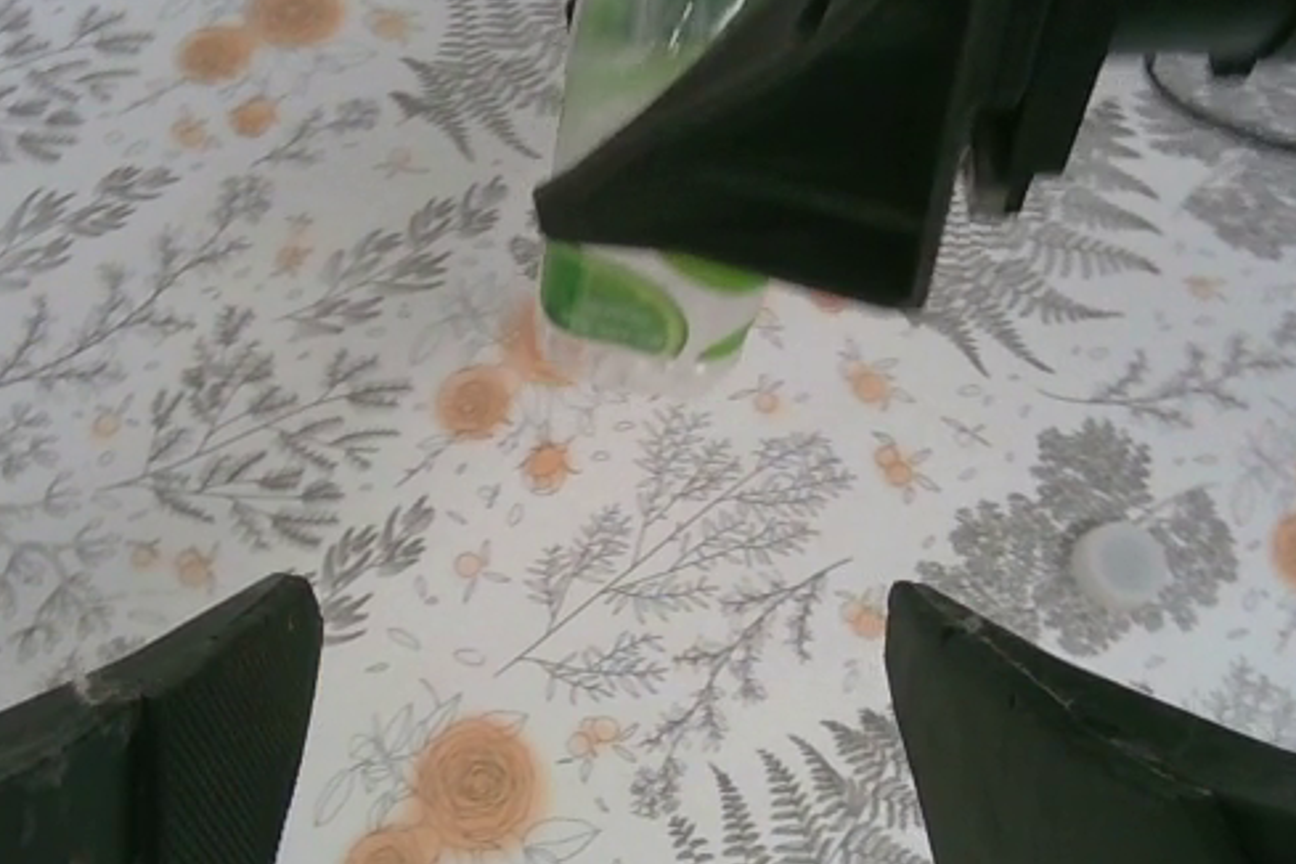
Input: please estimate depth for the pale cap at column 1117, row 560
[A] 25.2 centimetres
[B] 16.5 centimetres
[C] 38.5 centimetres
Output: C
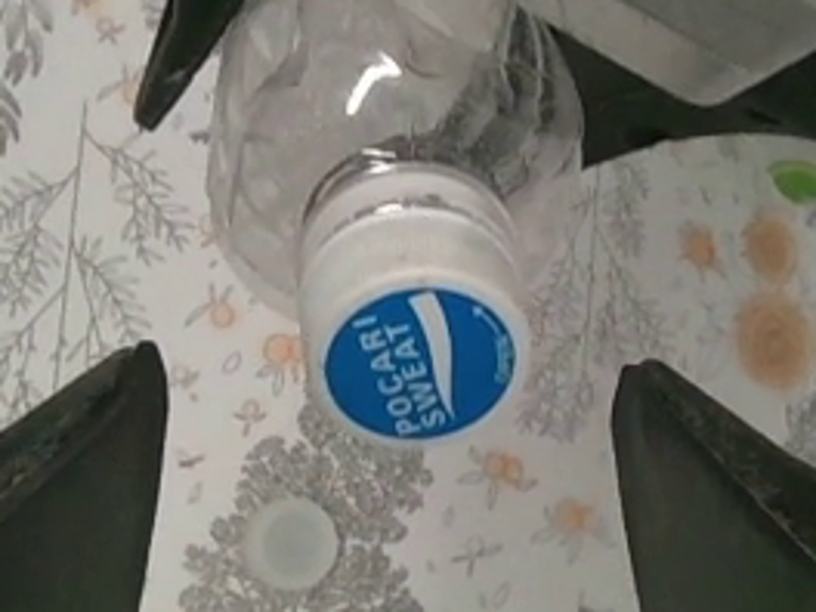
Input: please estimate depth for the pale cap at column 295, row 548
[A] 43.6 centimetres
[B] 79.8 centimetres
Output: A
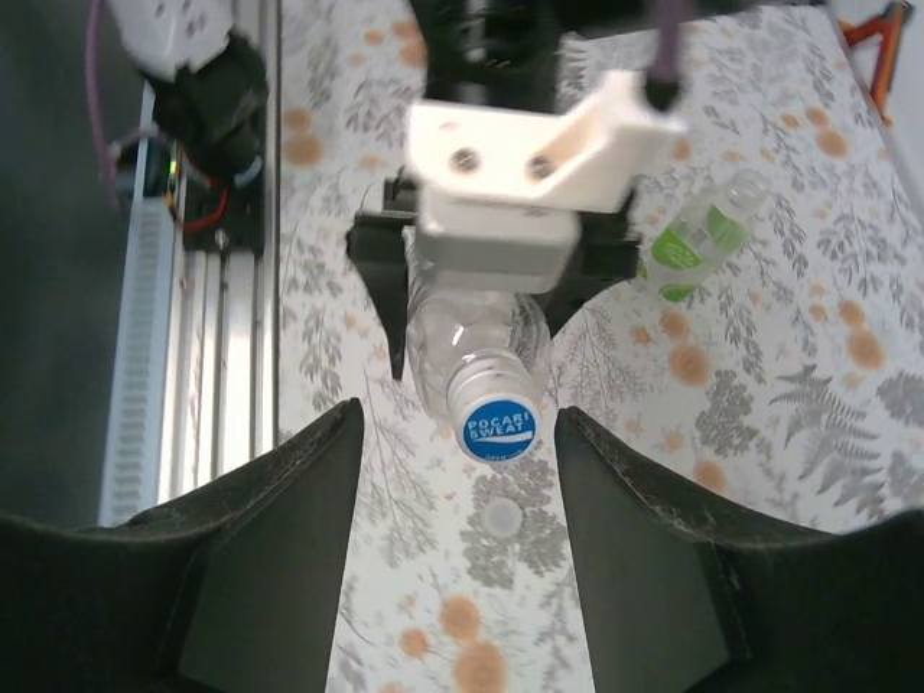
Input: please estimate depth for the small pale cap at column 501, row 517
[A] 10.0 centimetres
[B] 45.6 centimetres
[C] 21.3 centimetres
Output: B
